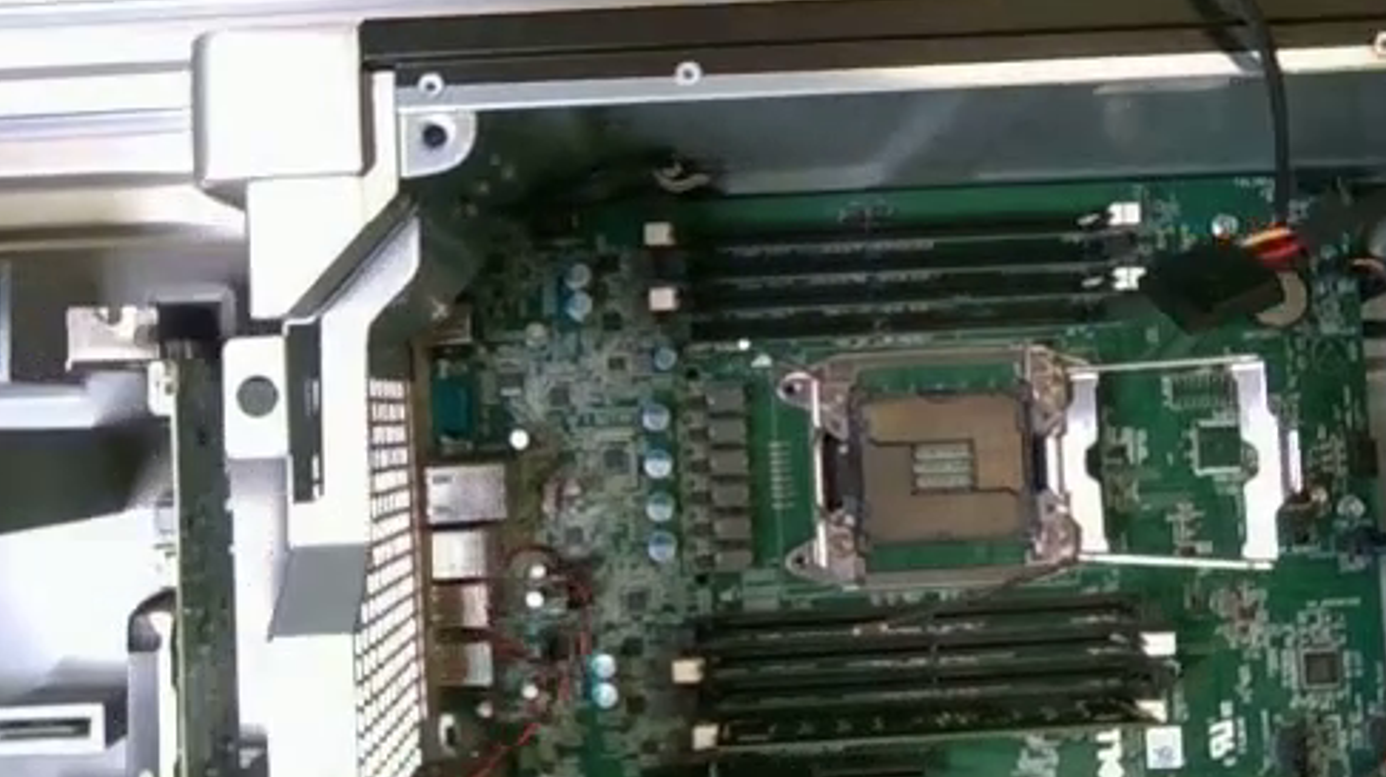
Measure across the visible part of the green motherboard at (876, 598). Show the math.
Physical size ≈ 29.3 cm
Edges: (470, 612), (1378, 582)
Size in pixels = sqrt((1378 - 470)^2 + (612 - 582)^2) = 908 px
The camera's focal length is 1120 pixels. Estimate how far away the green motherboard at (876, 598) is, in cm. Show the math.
Depth = focal length * physical size / size in pixels = 1120 * 29.3 / 908 = 36.1 cm
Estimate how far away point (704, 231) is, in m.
0.360
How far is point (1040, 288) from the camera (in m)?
0.363
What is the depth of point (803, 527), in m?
0.362
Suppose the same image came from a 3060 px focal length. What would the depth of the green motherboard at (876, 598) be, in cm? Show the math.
Depth = focal length * physical size / size in pixels = 3060 * 29.3 / 908 = 98.7 cm
